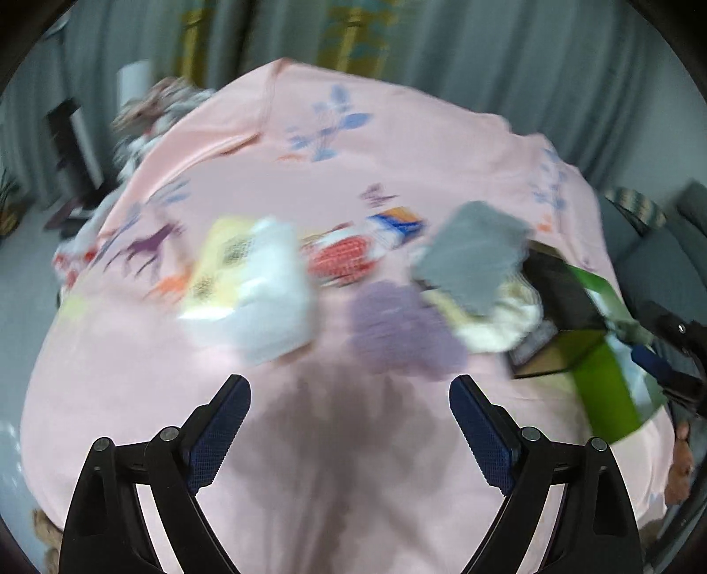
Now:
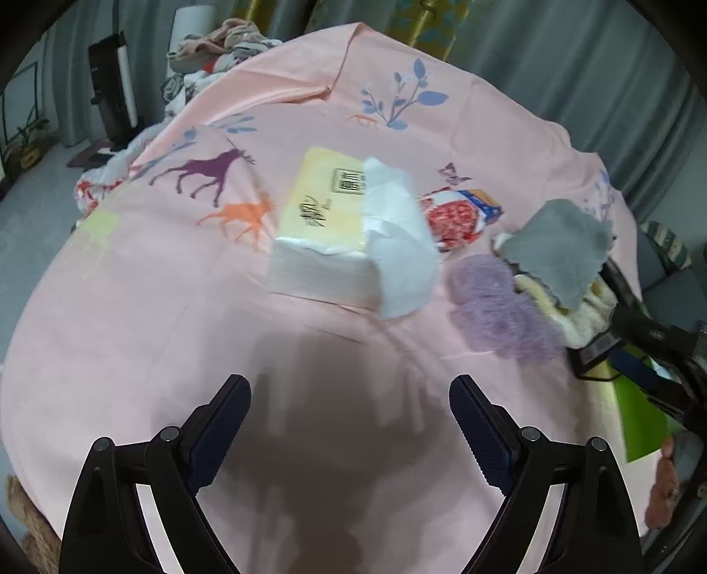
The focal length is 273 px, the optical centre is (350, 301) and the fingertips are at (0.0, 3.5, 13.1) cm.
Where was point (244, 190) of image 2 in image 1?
[174, 264]
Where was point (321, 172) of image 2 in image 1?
[213, 249]
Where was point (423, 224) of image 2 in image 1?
[298, 276]
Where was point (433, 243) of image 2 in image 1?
[312, 288]
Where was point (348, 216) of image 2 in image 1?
[229, 287]
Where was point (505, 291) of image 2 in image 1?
[396, 315]
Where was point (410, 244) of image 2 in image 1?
[269, 303]
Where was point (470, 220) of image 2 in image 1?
[359, 253]
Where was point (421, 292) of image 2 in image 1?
[287, 339]
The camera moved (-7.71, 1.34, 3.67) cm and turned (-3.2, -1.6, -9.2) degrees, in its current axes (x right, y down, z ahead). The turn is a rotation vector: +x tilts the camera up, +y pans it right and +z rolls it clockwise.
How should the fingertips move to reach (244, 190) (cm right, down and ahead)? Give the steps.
Same point in image 1: (174, 264)
Lens distortion: too large to triangulate
Depth by eye: about 20.0 cm
Right of the camera: about -8.8 cm
Down from the camera: about -9.2 cm
From the fingertips = (right, down, depth) - fingertips = (-8.8, -9.2, 20.0) - (0.0, 3.5, 13.1) = (-8.8, -12.7, 6.9) cm
Would the fingertips close on that exact spot? no
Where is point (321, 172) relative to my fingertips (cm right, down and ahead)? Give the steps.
Same point in image 1: (213, 249)
Lens distortion: too large to triangulate
Depth by eye: about 17.3 cm
Right of the camera: about -2.1 cm
Down from the camera: about -8.9 cm
From the fingertips = (right, down, depth) - fingertips = (-2.1, -8.9, 17.3) - (0.0, 3.5, 13.1) = (-2.1, -12.4, 4.2) cm
Would the fingertips close on that exact spot? no
